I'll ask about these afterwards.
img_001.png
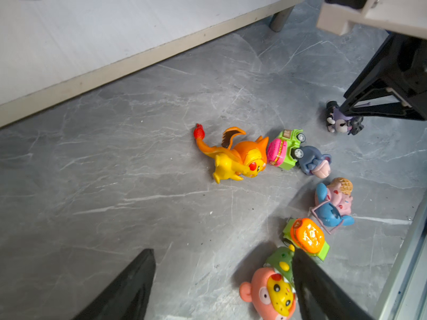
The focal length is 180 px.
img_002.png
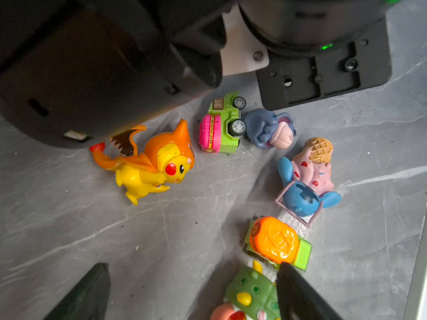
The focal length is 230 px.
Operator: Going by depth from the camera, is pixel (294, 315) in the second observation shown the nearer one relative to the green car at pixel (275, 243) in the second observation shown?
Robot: yes
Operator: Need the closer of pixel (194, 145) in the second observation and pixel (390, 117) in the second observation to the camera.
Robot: pixel (194, 145) in the second observation
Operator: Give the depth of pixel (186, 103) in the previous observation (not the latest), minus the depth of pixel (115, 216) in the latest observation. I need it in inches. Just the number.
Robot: 1.9
